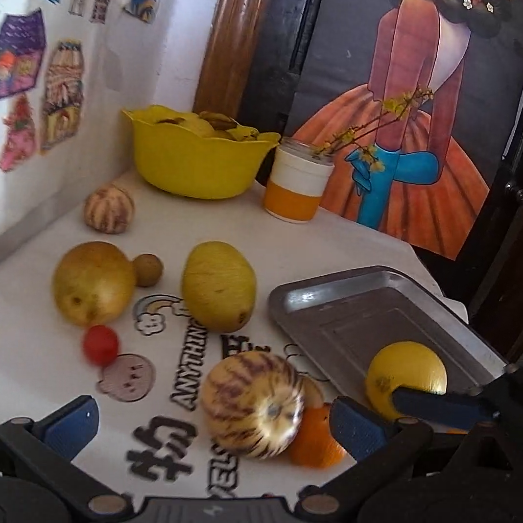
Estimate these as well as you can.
Prompt: Suppose the length of the orange-and-white cup minus the length of the red tomato at (x=101, y=344) came out below zero. Must something have gone wrong?
Response: yes

Prompt: Suppose the gripper picks items starting from the bottom of the frame and working up. Which of the lemon or the small brown fruit at (x=148, y=269) does it pick first?
Response: the lemon

Prompt: If the robot finishes with the striped melon and moves on to the small brown fruit at (x=148, y=269), is its sideways motion in the image to the left or right?
Response: left

Prompt: Suppose we store range-from-camera for the orange-and-white cup and the striped melon. Which gets the minimum of the two ranges, the striped melon or the orange-and-white cup?
Response: the striped melon

Prompt: After turning the image 90 degrees counterclockwise, is the lemon below or above the orange at (x=317, y=441)?
Response: above

Prompt: If a text caption were centered exactly between the red tomato at (x=101, y=344) and the orange-and-white cup, on which side of the caption would the orange-and-white cup be: left or right?
Response: right

